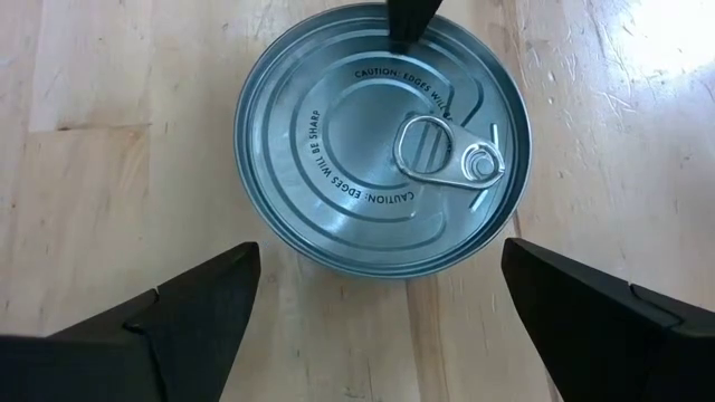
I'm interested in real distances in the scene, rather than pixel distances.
The straight-line distance between point (x=295, y=307) and point (x=527, y=92) is 4.9 inches.
From the lens, point (x=333, y=42) is about 4.5 inches away.
The depth of point (x=359, y=370) is 4.7 inches.
The z-distance from the camera to point (x=527, y=92) is 5.9 inches.
The straight-line distance between point (x=579, y=127) and point (x=502, y=327) is 3.4 inches.
